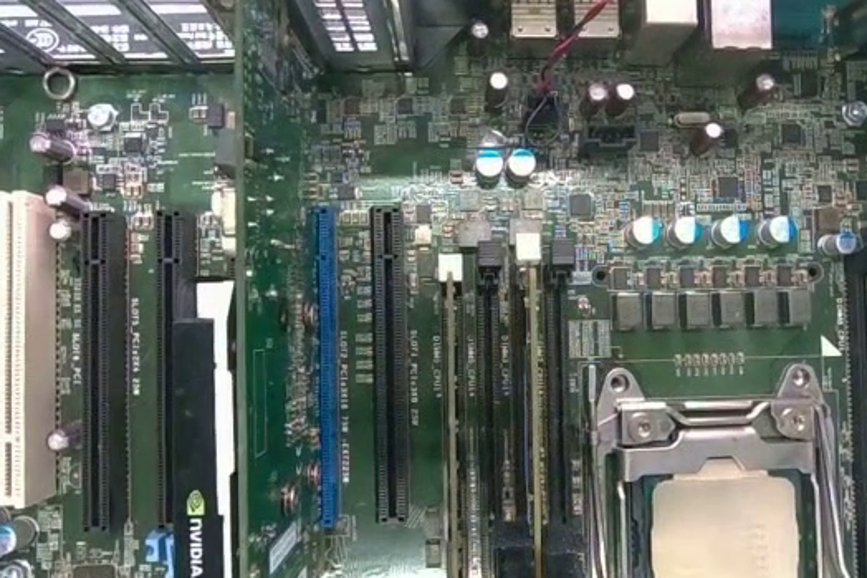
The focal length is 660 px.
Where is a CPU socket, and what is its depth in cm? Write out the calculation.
Position in the image: (725, 522)
Opposite edges: (592, 505), (840, 500)
Size in the image = sqrt((840 - 592)^2 + (505 - 500)^2) = 248 px
Real size: about 7.5 cm
Depth = focal length * real size / size in the image = 660 * 7.5 / 248 = 20.0 cm
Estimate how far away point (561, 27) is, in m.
0.190
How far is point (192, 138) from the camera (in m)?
0.194
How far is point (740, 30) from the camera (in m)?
0.173
